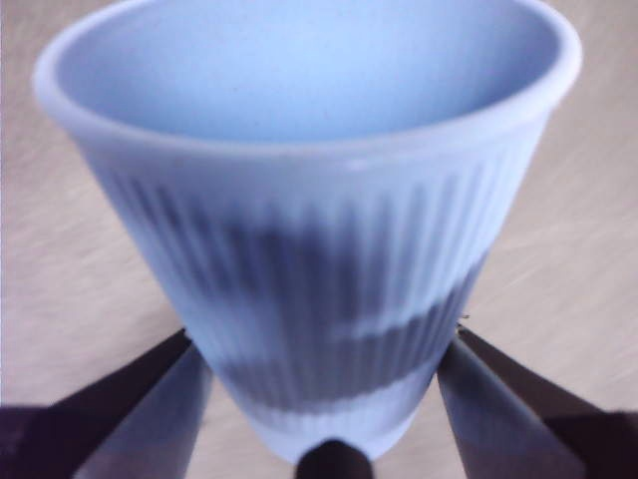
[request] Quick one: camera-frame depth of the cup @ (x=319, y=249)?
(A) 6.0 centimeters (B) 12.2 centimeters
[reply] A
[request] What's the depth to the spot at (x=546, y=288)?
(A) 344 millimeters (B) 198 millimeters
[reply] A
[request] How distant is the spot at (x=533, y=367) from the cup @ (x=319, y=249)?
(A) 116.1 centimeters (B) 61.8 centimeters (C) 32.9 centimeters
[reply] C
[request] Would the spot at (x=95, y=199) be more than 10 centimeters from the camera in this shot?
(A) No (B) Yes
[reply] B
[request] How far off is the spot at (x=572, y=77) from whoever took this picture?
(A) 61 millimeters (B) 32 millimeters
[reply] A
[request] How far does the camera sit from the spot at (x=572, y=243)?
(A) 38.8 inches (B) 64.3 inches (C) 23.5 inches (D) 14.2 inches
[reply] D
